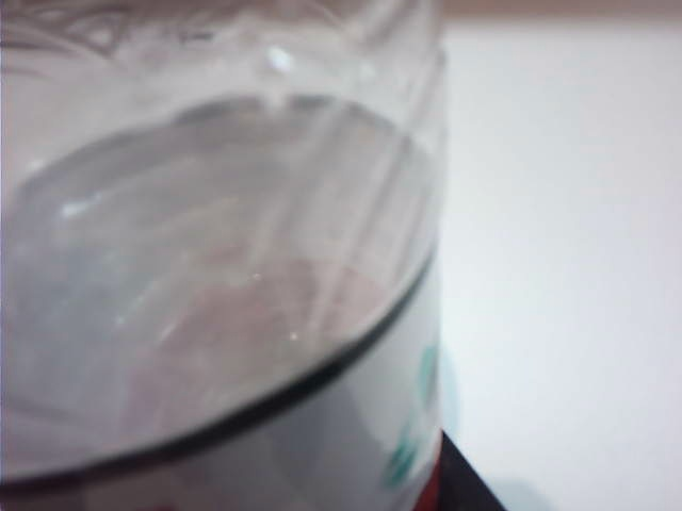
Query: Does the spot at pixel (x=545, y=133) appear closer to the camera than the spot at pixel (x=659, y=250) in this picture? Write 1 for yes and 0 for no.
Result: 0
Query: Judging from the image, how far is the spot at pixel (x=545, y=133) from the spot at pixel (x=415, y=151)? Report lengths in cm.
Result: 7.4 cm
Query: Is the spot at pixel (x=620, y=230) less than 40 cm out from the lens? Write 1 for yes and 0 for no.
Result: 1
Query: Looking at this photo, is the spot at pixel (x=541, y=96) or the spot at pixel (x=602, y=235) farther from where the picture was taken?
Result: the spot at pixel (x=541, y=96)
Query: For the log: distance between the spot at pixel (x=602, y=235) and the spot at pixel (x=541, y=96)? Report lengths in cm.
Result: 11.8 cm
